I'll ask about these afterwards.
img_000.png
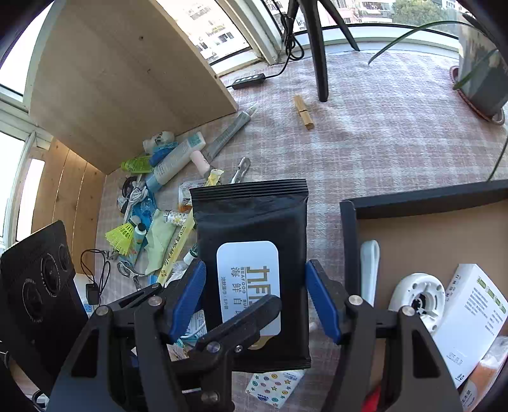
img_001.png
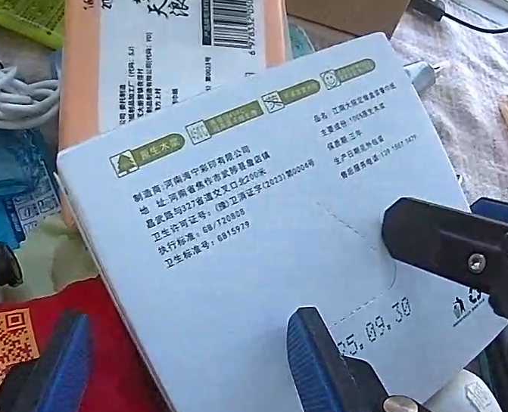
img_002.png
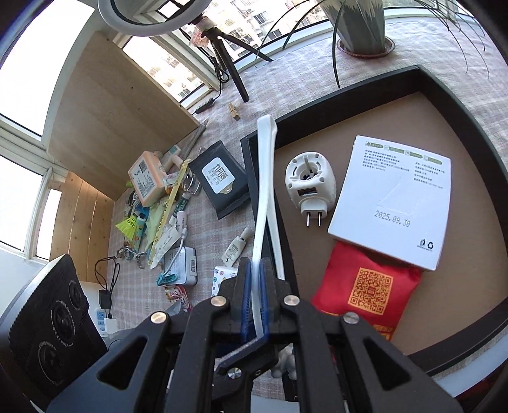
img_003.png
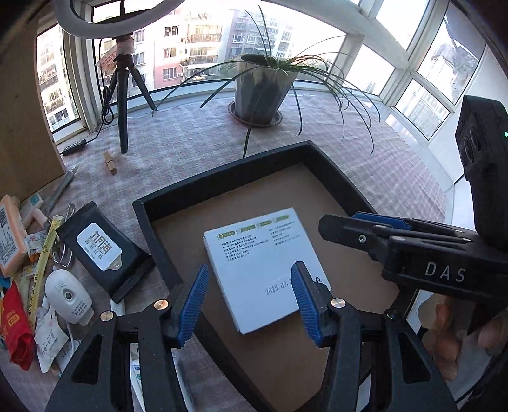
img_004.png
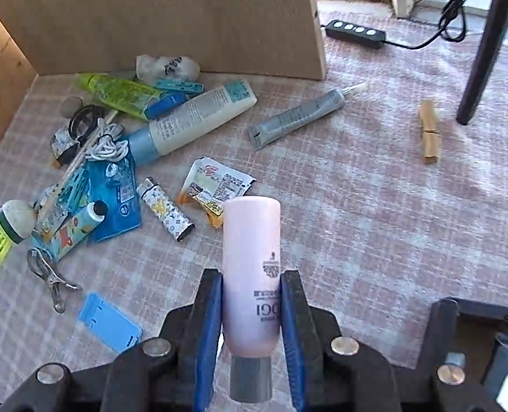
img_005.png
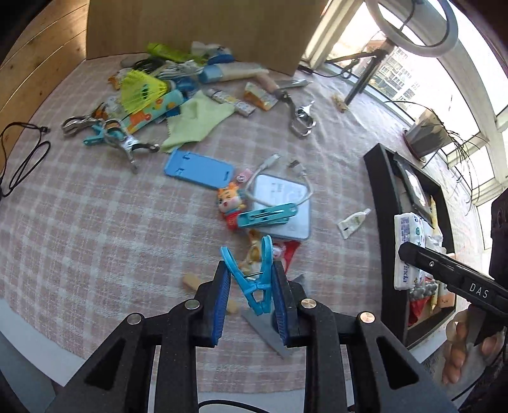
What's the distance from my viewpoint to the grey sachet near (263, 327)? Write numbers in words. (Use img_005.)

seven inches

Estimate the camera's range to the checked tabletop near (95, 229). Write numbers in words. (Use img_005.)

six inches

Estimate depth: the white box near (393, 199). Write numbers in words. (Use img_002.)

six inches

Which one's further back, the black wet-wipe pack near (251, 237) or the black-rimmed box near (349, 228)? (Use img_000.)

the black-rimmed box

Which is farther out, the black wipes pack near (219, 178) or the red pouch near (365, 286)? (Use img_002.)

the black wipes pack

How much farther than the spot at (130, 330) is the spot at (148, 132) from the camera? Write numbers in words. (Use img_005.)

six inches

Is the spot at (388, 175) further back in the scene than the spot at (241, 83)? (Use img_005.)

no

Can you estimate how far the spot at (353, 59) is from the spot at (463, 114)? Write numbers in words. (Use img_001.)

seven inches

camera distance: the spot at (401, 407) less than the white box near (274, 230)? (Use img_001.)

yes

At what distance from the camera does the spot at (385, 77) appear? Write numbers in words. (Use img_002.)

seven inches

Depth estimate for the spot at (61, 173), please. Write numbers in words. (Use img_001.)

four inches

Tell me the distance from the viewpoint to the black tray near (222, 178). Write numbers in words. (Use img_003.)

eleven inches

